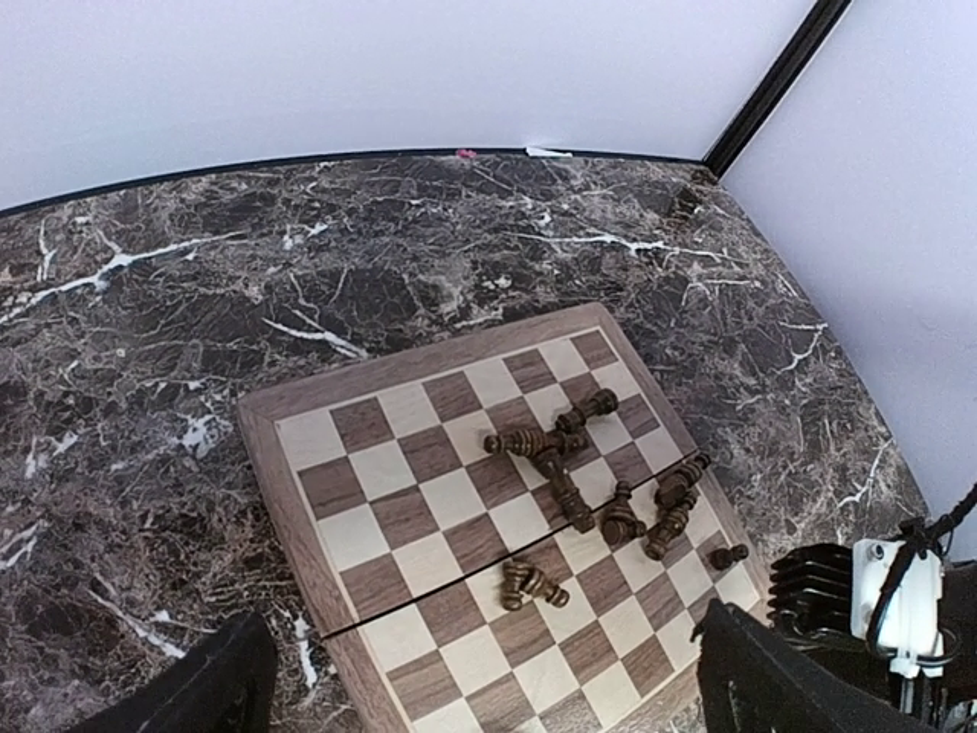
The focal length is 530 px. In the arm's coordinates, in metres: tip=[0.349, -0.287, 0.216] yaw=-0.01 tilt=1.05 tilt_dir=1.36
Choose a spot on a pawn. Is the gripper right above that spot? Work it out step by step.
Pawn: at (724, 558)
Where the gripper would land: (372, 665)
Error right in the image ≈ 0.226 m
Error up in the image ≈ 0.061 m
Image right, in the arm's axes = (cos(yaw), sin(yaw)) = (cos(-0.01), sin(-0.01)) = (1.000, -0.010)
Image up, in the arm's axes = (-sin(yaw), cos(yaw)) = (0.010, 1.000)
Move = error right × image right + error up × image up = 0.226 × (1.000, -0.010) + 0.061 × (0.010, 1.000) = (0.227, 0.059) m
New position = tip + move = (0.349, -0.287) + (0.227, 0.059) = (0.576, -0.228) m
Length of the move = √(0.227² + 0.059²) = 0.235 m
Lined up (within 0.02 m)? 0.235 ≥ 0.02, so no
